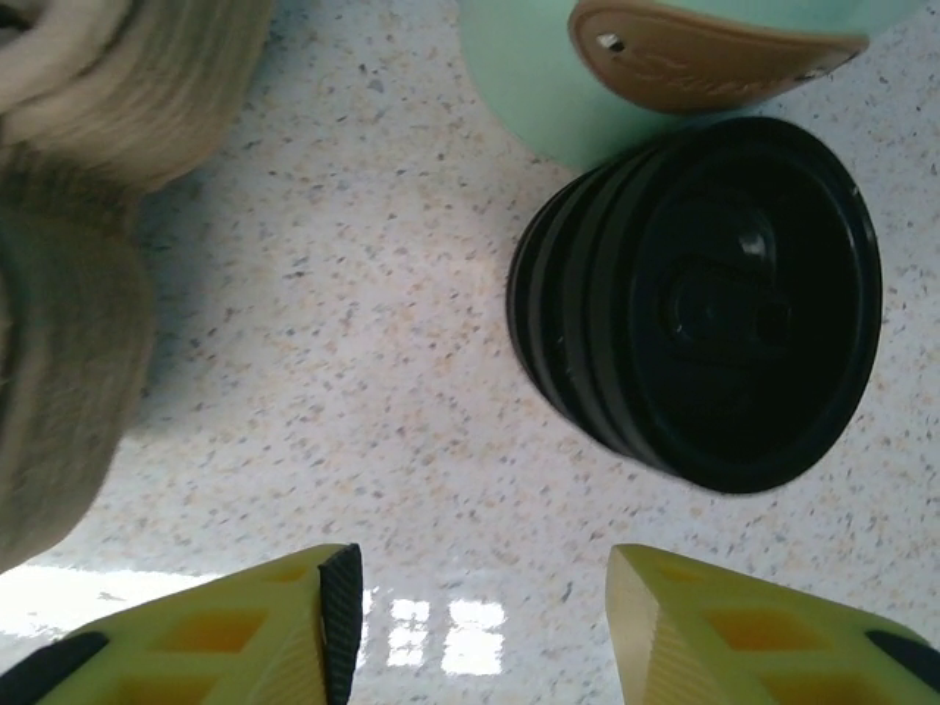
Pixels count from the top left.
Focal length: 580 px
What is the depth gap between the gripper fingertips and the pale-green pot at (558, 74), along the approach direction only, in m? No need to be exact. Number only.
0.09
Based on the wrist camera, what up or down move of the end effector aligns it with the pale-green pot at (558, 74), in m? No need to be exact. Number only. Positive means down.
-0.07
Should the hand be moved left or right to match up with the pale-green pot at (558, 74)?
right
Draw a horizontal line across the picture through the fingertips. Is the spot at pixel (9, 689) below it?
yes
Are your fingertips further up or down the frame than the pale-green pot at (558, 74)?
down
